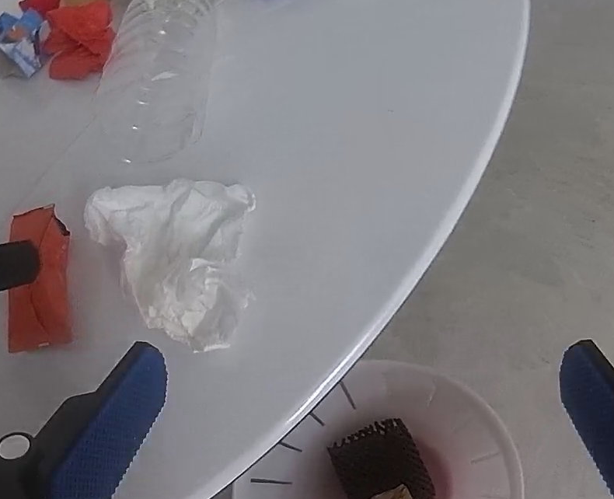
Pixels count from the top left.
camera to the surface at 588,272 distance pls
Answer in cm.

91.9 centimeters.

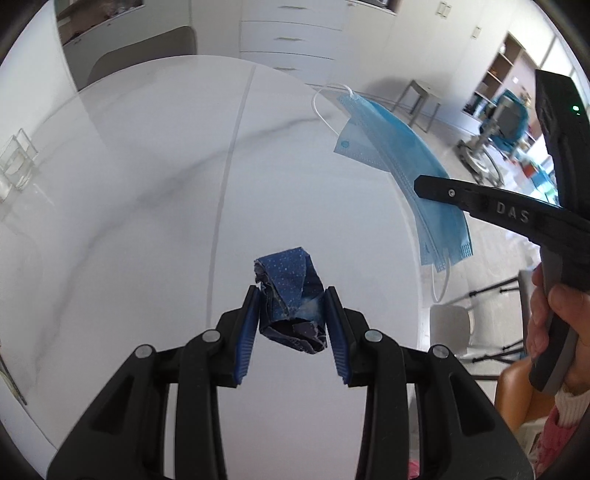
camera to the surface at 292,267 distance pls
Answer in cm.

11.3 centimeters.

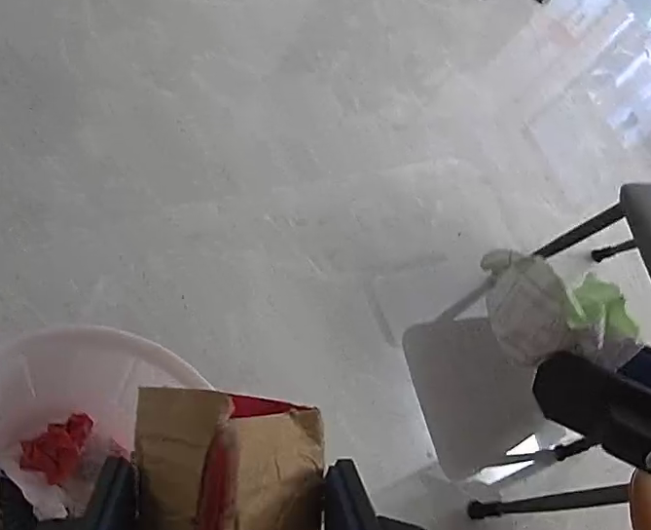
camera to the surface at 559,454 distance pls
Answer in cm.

129.5 centimeters.

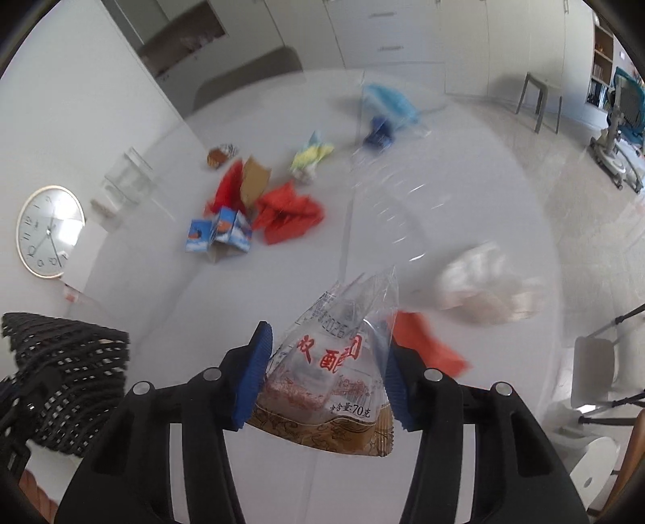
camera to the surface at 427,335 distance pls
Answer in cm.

17.7 centimeters.

